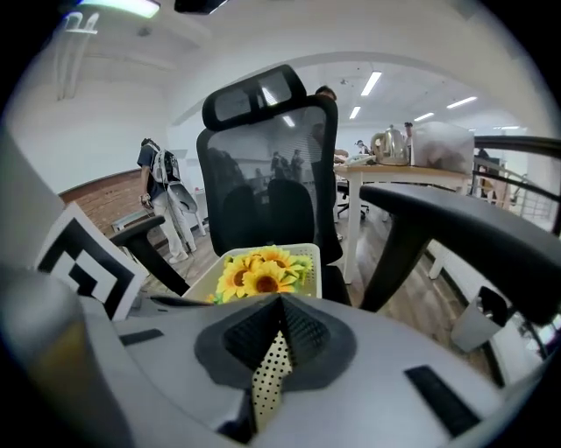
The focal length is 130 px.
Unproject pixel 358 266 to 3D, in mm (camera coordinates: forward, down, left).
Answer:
(973, 335, -630)

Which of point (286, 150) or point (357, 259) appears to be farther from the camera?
point (357, 259)

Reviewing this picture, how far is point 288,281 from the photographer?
0.211m

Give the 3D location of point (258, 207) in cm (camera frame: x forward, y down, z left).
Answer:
(40.8, -5.5, 7.0)

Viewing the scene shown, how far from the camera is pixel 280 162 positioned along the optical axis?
0.372 m

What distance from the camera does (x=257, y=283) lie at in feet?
0.677

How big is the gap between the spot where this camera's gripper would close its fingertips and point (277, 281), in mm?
111

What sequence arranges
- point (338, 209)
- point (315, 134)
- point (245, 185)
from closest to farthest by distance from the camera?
point (315, 134), point (245, 185), point (338, 209)

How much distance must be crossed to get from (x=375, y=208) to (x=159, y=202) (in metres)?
3.081

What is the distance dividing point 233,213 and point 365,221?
71.28 inches

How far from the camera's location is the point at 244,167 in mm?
398

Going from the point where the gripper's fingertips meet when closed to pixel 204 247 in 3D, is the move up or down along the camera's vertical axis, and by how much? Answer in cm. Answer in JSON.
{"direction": "down", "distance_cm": 26.0}

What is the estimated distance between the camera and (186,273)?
1218 mm

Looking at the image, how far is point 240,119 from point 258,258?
448 millimetres

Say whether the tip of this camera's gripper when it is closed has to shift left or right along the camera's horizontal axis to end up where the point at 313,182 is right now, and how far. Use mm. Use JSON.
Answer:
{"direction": "right", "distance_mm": 99}

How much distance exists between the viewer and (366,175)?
0.502m

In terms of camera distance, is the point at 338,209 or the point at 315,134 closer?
the point at 315,134

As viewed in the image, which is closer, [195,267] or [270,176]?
[270,176]

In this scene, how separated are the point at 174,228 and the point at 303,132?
1728 millimetres

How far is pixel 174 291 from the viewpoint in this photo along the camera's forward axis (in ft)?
1.104

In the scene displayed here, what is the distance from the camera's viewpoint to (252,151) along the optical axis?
385mm

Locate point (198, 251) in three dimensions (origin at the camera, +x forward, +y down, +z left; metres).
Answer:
(1.643, 0.359, 1.121)

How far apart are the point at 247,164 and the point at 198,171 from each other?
302.7 centimetres

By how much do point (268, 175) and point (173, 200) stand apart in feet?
4.824

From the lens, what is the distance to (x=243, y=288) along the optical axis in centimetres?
20.6

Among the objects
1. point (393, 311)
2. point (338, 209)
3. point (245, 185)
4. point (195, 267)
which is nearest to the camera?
point (245, 185)

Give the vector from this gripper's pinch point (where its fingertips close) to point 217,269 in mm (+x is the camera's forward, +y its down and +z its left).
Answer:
(195, 54, 147)
